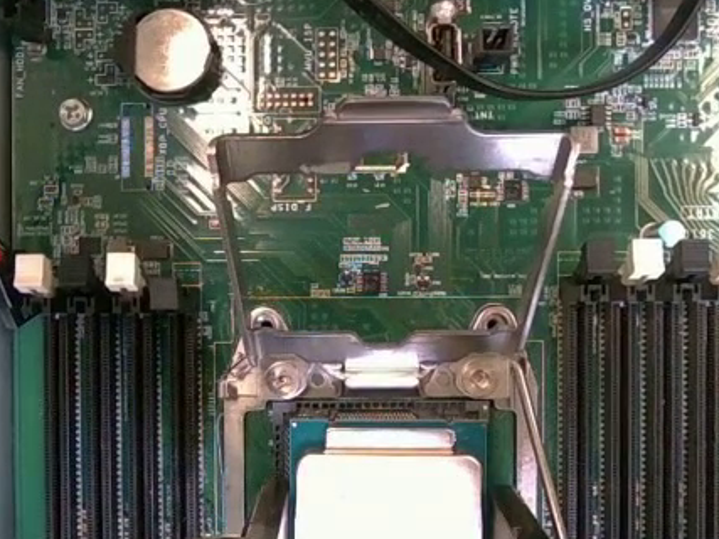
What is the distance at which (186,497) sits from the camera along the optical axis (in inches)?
6.12

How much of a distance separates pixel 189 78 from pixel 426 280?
0.244 feet

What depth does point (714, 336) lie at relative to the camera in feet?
0.518

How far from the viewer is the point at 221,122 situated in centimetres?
16.4

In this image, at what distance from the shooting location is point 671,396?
15.8cm

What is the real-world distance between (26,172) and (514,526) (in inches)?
5.48

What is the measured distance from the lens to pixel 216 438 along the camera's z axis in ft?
0.517

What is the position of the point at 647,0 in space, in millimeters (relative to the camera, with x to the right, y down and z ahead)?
(70, -65, 168)

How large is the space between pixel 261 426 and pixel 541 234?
0.269 feet

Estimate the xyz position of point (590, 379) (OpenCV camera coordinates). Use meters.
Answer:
(0.055, 0.027, 0.159)

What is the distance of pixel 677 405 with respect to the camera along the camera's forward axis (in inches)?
6.24

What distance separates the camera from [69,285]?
0.143 metres

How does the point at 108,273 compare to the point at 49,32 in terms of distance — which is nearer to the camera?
the point at 108,273

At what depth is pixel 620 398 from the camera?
0.521ft

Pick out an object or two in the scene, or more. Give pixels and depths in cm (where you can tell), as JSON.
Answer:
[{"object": "round coin battery", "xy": [170, 51], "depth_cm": 16.0}, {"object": "hinged metal plate", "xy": [403, 147]}]

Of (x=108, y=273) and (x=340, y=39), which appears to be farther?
(x=340, y=39)
